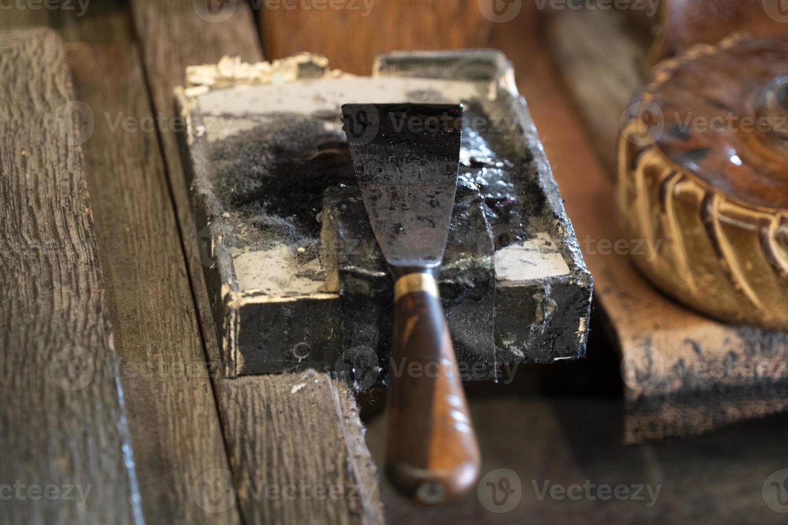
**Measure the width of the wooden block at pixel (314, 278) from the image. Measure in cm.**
16.4 cm

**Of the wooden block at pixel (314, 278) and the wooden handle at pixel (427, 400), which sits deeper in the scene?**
The wooden block

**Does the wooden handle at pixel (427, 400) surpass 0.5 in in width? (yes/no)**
Yes

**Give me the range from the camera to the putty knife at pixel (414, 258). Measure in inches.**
21.3 in

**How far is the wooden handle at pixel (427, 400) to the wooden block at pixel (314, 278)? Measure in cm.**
11.4 cm

